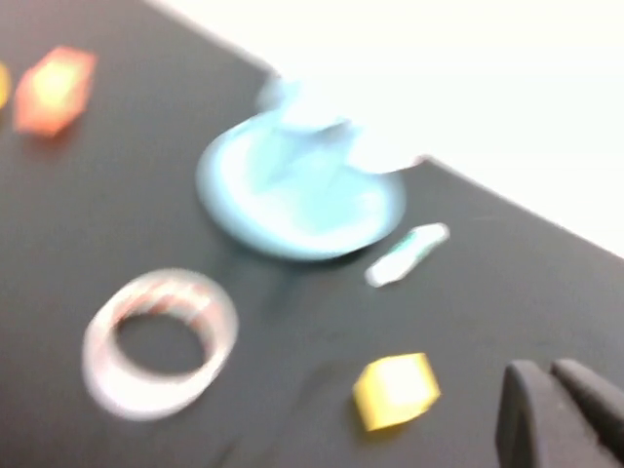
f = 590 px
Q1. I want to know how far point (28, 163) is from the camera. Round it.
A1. ~48 cm.

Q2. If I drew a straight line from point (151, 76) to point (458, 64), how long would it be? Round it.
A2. ~30 cm.

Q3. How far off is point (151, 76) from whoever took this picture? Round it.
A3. ~60 cm.

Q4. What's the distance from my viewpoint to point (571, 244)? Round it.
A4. ~62 cm.

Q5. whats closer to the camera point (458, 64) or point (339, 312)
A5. Point (339, 312).

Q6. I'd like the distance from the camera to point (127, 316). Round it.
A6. ~41 cm.

